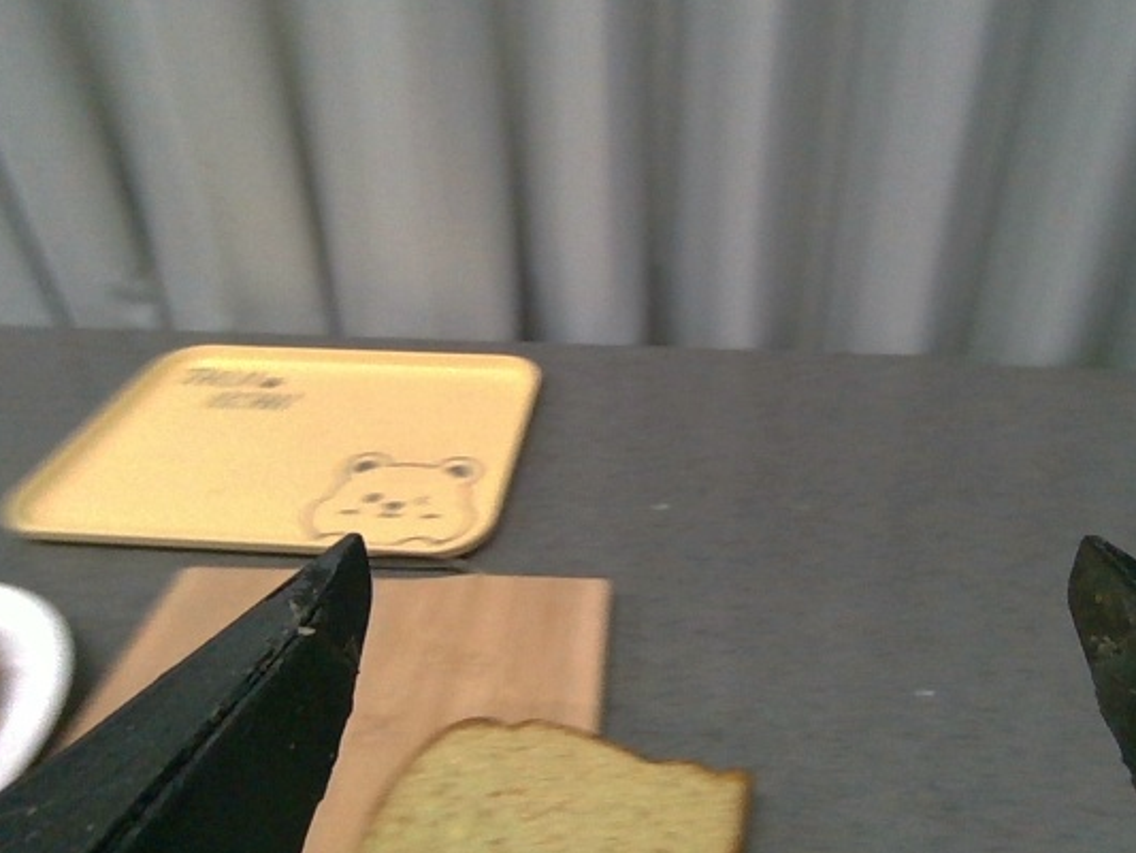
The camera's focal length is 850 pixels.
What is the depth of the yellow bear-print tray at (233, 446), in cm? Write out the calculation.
Actual size ≈ 30.9 cm
Edge pixels: (65, 441), (514, 457)
Size in the image = sqrt((514 - 65)^2 + (457 - 441)^2) = 449 px
Distance = focal length * actual size / size in the image = 850 * 30.9 / 449 = 58.5 cm
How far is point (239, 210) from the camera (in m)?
0.66
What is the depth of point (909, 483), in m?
0.56
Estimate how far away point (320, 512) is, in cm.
53.1
